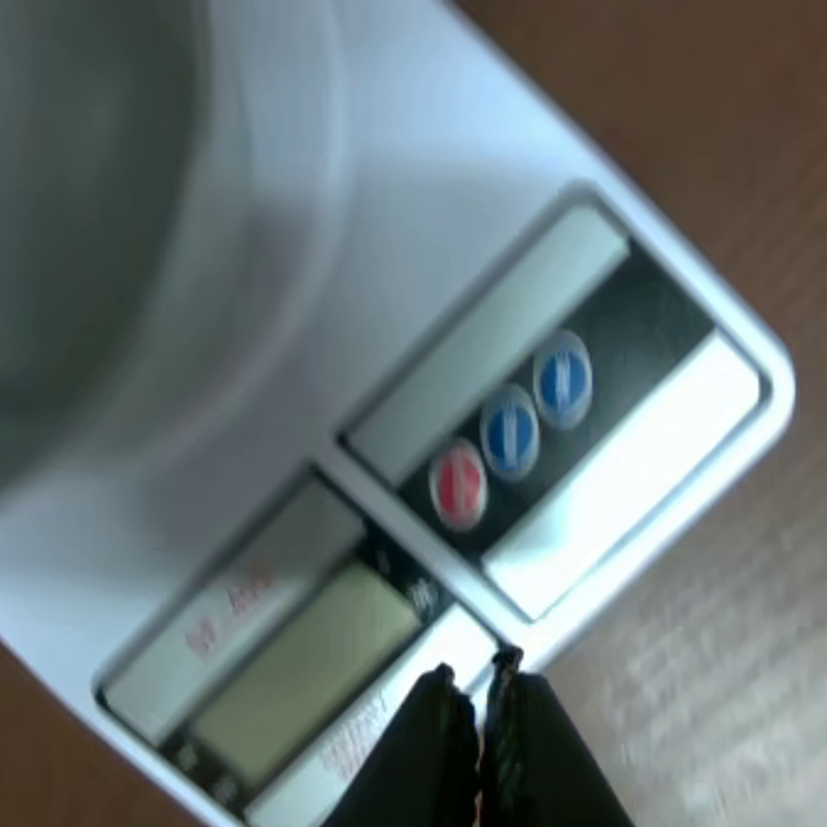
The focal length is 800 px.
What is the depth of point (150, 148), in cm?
13.3
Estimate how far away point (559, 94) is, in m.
0.166
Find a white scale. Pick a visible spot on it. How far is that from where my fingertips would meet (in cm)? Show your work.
Where the fingertips would meet: pixel (477, 721), depth ≈ 9.5 cm
White scale: pixel (407, 485), depth ≈ 15.5 cm
Ahead = object depth − fingertip depth = 15.5 − 9.5 = 6.0 cm
Right of the fingertips ≈ -1.4 cm
Down from the fingertips ≈ -2.5 cm
Distance = √(ahead² + right² + down²) = √(6.0² + (-1.4)² + (-2.5)²) = 6.6 cm
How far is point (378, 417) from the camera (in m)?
0.152
